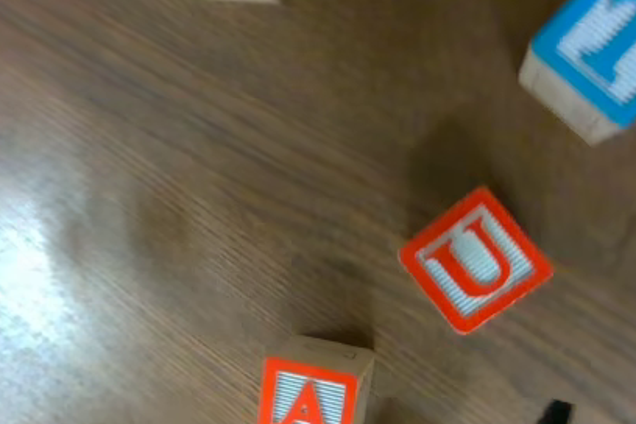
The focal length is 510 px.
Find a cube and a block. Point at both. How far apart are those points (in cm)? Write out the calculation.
Cube: at (619, 45), depth ≈ 11.9 cm
Block: at (476, 264), depth ≈ 13.7 cm
Offset in the image plane ≈ 5.8 cm
Depth offset = 13.7 - 11.9 = 1.8 cm
Total distance = sqrt(offset in the image plane^2 + depth offset^2) = sqrt(5.8^2 + 1.8^2) = 6.1 cm
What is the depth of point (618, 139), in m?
0.148
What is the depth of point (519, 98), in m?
0.154
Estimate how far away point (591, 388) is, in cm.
15.8
